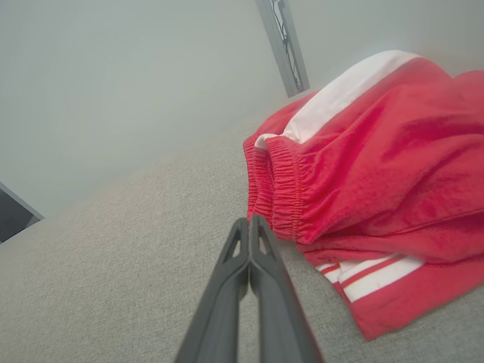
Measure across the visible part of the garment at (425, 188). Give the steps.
True size ≈ 17.5 cm
Endpoints: (361, 61), (476, 286)
Size in the image = √((476 − 361)² + (286 − 61)²) = 253 px
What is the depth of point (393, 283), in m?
0.131
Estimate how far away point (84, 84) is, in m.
0.625
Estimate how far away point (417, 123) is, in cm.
15.2
